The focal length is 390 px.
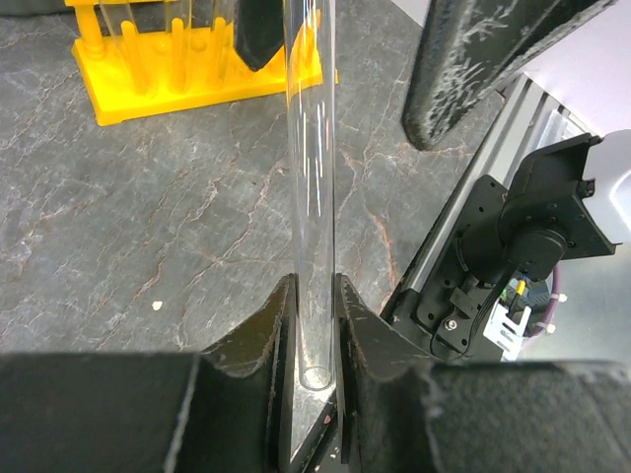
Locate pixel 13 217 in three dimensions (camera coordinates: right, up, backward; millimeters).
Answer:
(-220, 15, -274)

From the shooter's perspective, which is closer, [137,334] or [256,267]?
[137,334]

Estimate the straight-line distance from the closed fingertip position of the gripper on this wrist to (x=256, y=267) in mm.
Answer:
180

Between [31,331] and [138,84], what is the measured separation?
20.2 cm

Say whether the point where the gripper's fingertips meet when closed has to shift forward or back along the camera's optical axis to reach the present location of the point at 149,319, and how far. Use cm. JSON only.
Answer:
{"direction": "forward", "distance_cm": 13.2}

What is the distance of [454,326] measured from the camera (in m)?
0.351

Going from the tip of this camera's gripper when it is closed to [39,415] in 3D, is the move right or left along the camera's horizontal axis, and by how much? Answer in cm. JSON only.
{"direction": "left", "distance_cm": 2.1}

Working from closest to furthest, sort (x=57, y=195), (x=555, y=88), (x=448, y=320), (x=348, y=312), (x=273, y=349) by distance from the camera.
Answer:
(x=273, y=349) → (x=348, y=312) → (x=57, y=195) → (x=448, y=320) → (x=555, y=88)

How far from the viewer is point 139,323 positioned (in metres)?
0.279

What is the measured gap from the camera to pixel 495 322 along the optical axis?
38.3cm

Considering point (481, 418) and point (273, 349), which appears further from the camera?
point (273, 349)

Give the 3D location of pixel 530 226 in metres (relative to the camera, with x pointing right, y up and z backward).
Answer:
(0.153, 0.009, -0.281)

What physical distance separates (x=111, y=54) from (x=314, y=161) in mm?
283

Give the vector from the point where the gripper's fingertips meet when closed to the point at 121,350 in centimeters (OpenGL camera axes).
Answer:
(-13.8, -6.0, -12.0)

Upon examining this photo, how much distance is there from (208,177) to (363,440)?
11.85 inches

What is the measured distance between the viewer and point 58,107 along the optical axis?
309 mm

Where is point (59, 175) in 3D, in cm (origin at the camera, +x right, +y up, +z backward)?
(-20.0, 4.8, -29.3)

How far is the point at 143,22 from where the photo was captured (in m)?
0.362

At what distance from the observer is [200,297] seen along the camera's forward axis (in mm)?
299

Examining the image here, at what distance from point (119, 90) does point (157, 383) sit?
35.0 cm

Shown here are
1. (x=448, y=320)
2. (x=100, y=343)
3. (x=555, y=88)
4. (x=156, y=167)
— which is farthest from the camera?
(x=555, y=88)

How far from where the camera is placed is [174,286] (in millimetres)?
295

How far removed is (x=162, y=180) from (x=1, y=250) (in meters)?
0.119

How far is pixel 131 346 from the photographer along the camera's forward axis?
27.2 centimetres

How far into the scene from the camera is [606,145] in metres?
0.257

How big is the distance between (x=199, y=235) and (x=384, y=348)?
260 millimetres

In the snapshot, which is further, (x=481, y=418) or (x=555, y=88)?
(x=555, y=88)
